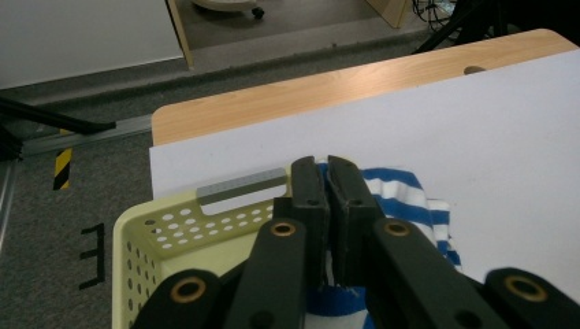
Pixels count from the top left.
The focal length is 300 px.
Q1. How far apart are pixel (517, 74) and pixel (159, 130) in real space, point to point?
A1. The actual distance between pixel (517, 74) and pixel (159, 130) is close to 57.8 centimetres.

Q2. So how much further back is pixel (226, 15) than pixel (517, 74), then?
A2. The extra depth of pixel (226, 15) over pixel (517, 74) is 118.8 centimetres.

Q3. I'd like the distance from the camera to pixel (208, 265).
A3. From the lens, pixel (208, 265) is about 29.7 centimetres away.

Q4. Which of these is closer to the viewer: pixel (196, 259) or pixel (159, 130)?
A4. In this photo, of pixel (196, 259) and pixel (159, 130), the one closer to the camera is pixel (196, 259).

Q5. If I'm looking through this camera, how far away is pixel (157, 61)?
A5. From the viewpoint of this photo, pixel (157, 61) is 132.1 centimetres away.

Q6. Tell me how far it is between pixel (157, 61) and pixel (226, 15).
A6. Measured in 3D, the distance from pixel (157, 61) to pixel (226, 15) is 56.8 centimetres.

Q7. Give the depth of pixel (56, 95) relative to the camera.
A7. Measured from the camera, pixel (56, 95) is 125.7 centimetres away.

Q8. What's the distance between pixel (196, 259) and pixel (56, 95)?
A8. The distance of pixel (196, 259) from pixel (56, 95) is about 137.3 centimetres.

